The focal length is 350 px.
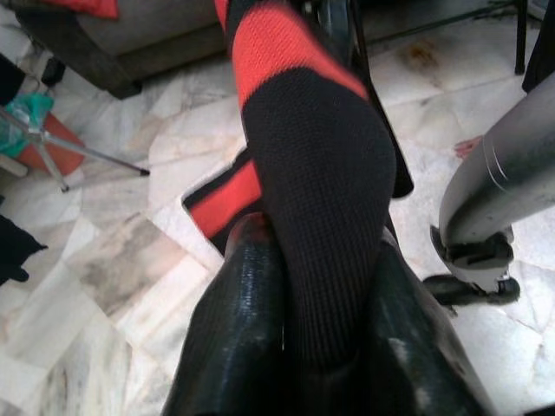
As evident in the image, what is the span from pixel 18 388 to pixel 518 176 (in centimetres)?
132.2

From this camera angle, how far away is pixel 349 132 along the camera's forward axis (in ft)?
0.222

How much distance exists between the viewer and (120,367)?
0.938m

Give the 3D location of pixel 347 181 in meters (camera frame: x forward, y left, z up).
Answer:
(0.063, -0.012, 0.004)

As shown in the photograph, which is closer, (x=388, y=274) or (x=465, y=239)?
(x=388, y=274)

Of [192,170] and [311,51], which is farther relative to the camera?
[192,170]

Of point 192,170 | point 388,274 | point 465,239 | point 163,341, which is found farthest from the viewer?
point 192,170

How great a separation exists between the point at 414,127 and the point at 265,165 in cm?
103.0

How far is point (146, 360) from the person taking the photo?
92.3cm

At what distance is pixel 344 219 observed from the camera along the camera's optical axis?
2.40 inches

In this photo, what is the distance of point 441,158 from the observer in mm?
935

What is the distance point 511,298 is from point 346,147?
749mm

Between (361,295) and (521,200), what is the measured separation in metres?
0.340

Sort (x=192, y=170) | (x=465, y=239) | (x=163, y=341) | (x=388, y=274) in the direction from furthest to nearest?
(x=192, y=170), (x=163, y=341), (x=465, y=239), (x=388, y=274)

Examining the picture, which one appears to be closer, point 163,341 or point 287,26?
point 287,26

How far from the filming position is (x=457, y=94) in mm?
1006

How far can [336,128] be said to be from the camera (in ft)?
0.220

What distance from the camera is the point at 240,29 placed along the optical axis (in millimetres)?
86

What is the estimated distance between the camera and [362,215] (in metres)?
0.062

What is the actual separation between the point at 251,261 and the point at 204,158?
1165 millimetres

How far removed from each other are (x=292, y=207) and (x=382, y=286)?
2.1 cm

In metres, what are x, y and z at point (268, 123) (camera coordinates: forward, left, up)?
(0.072, 0.003, 0.017)

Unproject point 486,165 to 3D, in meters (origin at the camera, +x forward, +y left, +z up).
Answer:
(0.334, -0.198, 0.039)
